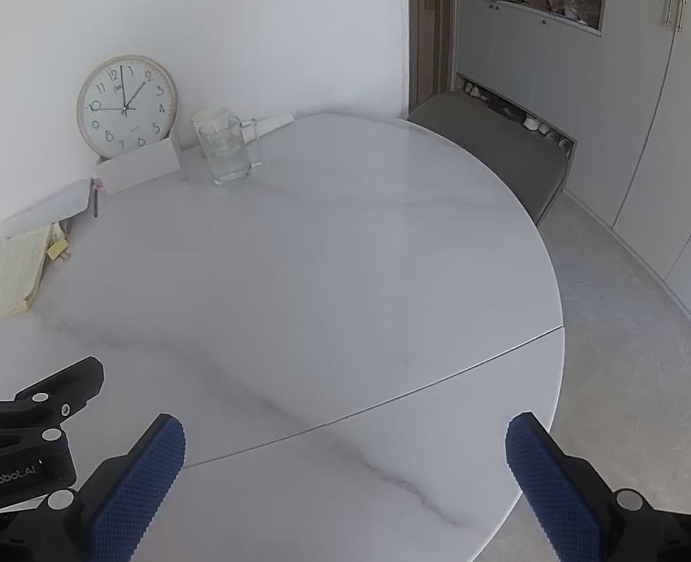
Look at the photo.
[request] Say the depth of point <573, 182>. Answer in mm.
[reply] 1957 mm
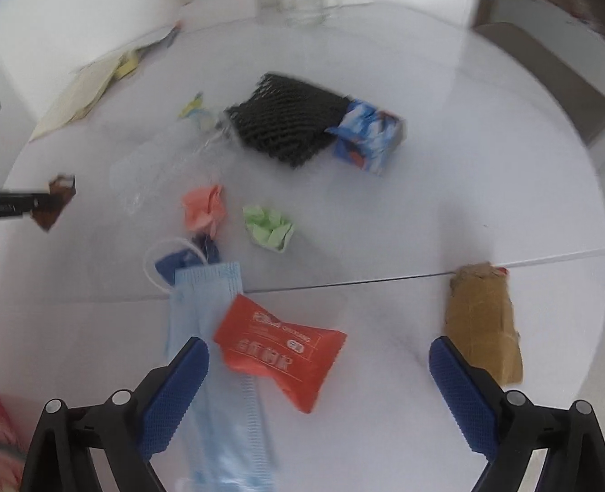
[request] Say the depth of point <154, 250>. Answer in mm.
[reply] 228 mm
